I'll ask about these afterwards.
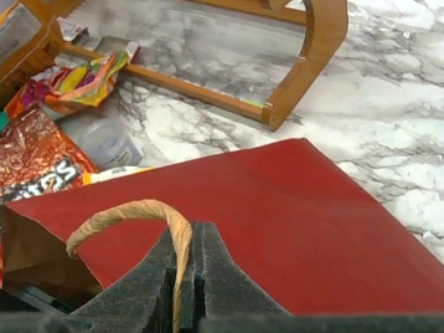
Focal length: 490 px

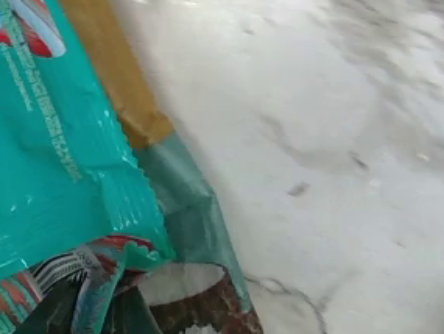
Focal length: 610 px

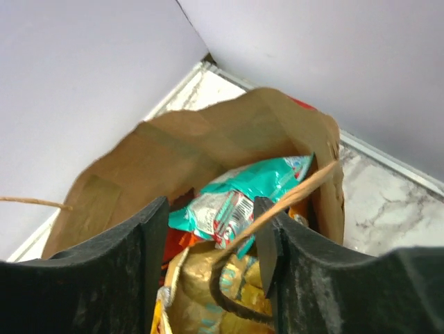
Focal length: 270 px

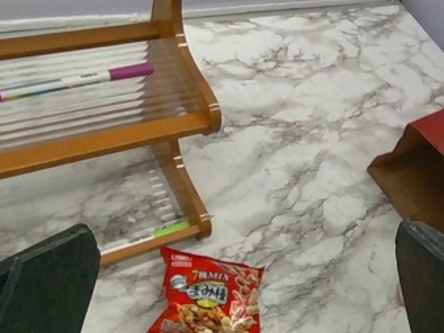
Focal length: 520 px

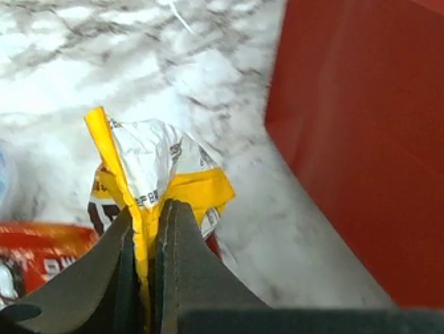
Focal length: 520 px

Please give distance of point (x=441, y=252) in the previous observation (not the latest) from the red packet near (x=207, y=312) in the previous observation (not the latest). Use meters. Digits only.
0.389
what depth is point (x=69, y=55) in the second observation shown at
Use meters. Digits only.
0.154
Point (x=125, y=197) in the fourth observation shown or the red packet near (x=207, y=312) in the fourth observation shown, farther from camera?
point (x=125, y=197) in the fourth observation shown
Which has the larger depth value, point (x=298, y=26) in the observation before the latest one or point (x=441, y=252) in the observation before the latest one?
point (x=298, y=26) in the observation before the latest one
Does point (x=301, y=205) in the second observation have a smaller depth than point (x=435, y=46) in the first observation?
Yes
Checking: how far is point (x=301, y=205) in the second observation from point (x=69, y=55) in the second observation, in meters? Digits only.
0.088
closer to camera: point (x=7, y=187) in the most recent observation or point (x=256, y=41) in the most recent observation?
point (x=7, y=187) in the most recent observation
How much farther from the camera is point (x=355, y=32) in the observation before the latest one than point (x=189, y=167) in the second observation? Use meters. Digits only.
0.693
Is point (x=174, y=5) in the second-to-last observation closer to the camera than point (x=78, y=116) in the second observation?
No
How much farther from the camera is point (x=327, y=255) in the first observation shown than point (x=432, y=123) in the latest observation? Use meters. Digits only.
0.081
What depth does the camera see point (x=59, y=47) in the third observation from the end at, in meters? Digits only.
0.518
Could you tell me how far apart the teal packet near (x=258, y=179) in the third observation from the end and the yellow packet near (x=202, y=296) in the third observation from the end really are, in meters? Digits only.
0.123
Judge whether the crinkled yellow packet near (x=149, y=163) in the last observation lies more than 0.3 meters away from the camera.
No
